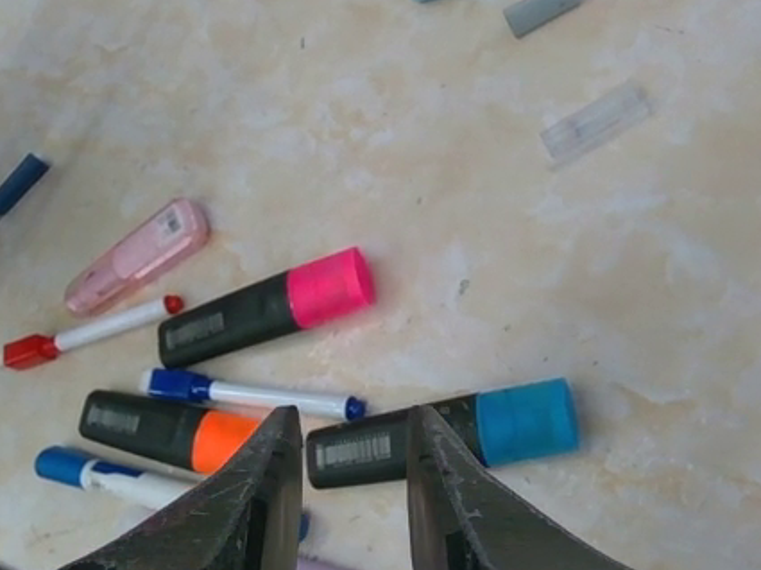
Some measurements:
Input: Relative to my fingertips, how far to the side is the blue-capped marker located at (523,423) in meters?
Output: right by 0.055 metres
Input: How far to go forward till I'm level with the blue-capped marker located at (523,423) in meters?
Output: 0.065 metres
